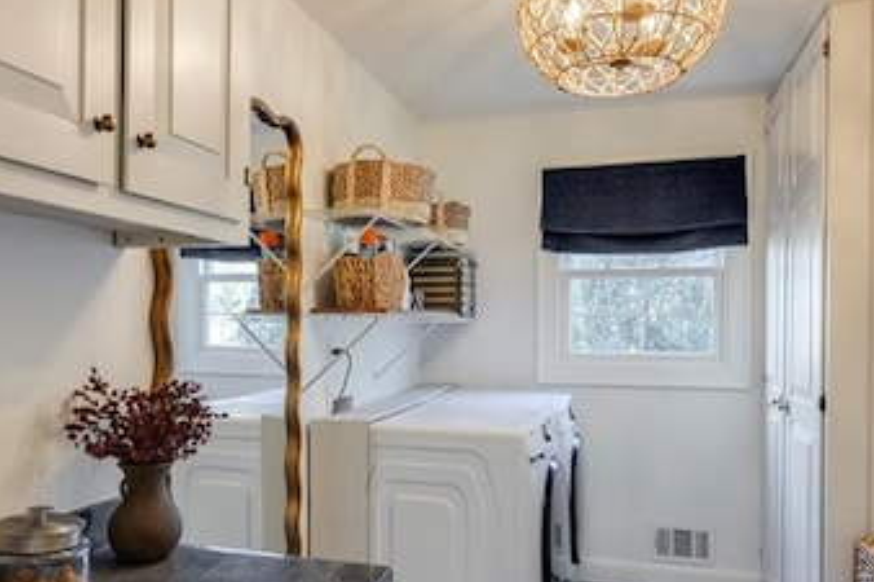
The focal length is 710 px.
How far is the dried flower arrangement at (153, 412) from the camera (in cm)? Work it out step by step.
Endpoints: (68, 401), (223, 418)
Actual span ≈ 30.1 cm
Span in pixels = √((223 − 68)² + (418 − 401)²) = 156 px
Distance = focal length × actual span ÷ span in pixels = 710 × 30.1 ÷ 156 = 137.0 cm
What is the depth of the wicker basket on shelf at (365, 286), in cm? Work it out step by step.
Endpoints: (331, 281), (408, 281)
Actual span ≈ 26.9 cm
Span in pixels = 408 − 331 = 77 px
Distance = focal length × actual span ÷ span in pixels = 710 × 26.9 ÷ 77 = 248.0 cm
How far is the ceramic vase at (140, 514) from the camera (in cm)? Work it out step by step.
Endpoints: (145, 464), (144, 565)
Actual span ≈ 19.4 cm
Span in pixels = √((145 − 144)² + (565 − 464)²) = 101 px
Distance = focal length × actual span ÷ span in pixels = 710 × 19.4 ÷ 101 = 136.4 cm
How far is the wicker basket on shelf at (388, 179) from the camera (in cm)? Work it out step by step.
Endpoints: (327, 184), (435, 184)
Actual span ≈ 37.6 cm
Span in pixels = 435 − 327 = 108 px
Distance = focal length × actual span ÷ span in pixels = 710 × 37.6 ÷ 108 = 247.2 cm
